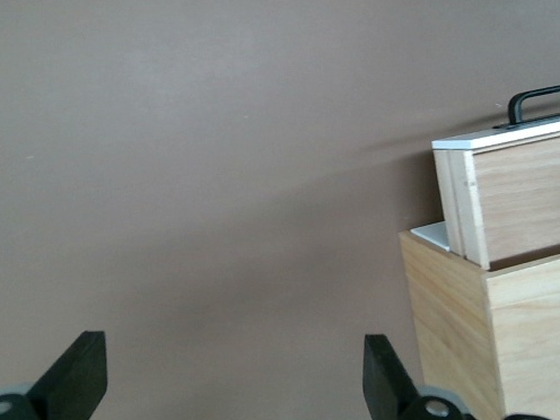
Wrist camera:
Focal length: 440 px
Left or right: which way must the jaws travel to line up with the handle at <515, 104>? Right
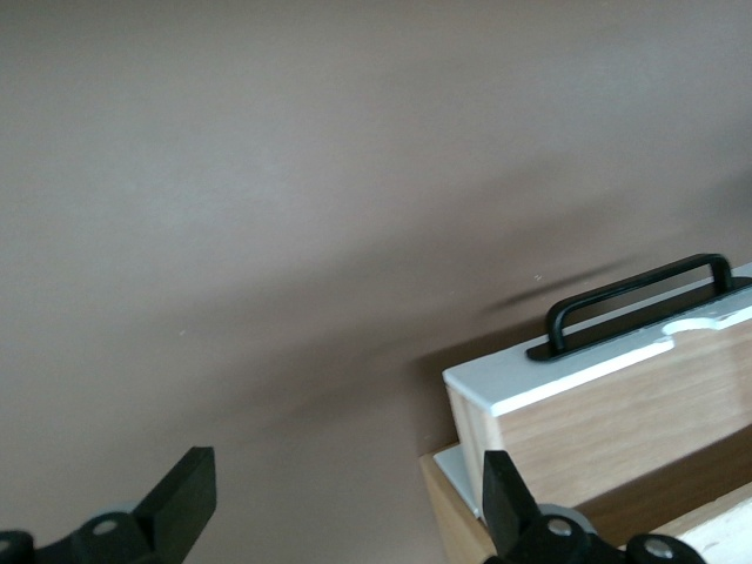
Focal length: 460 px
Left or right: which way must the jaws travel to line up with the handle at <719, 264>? Right
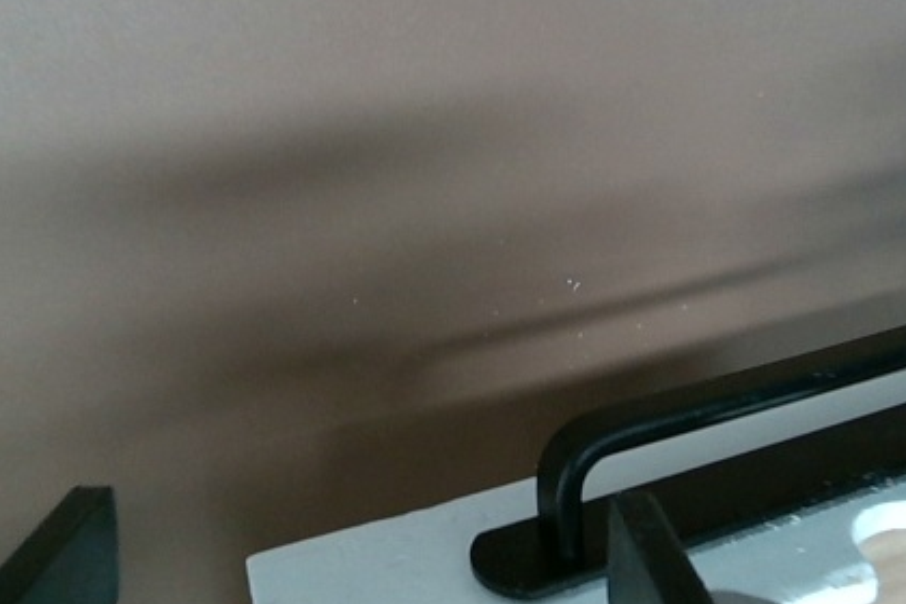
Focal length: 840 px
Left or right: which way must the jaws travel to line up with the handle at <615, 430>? Right
